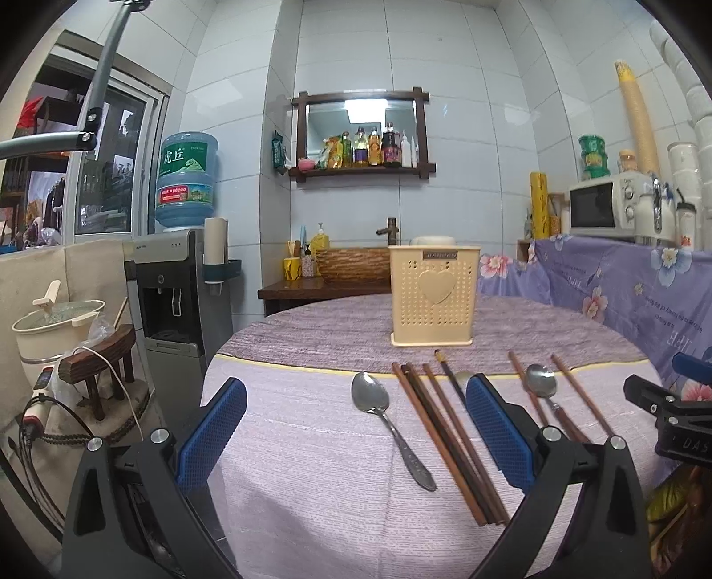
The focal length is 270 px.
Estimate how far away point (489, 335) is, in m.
0.44
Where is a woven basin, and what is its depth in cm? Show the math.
Position in the image: (354, 264)
Opposite edges: (353, 248), (353, 282)
Apparent size = 282 - 248 = 34 px
Actual size: about 13.2 cm
Depth = focal length * actual size / apparent size = 270 * 13.2 / 34 = 104.8 cm
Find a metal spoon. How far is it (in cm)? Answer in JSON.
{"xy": [369, 394], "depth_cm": 26.3}
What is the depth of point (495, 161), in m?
1.27
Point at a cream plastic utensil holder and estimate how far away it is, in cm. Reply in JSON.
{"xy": [434, 280], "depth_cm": 39.1}
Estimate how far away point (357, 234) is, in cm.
141.5
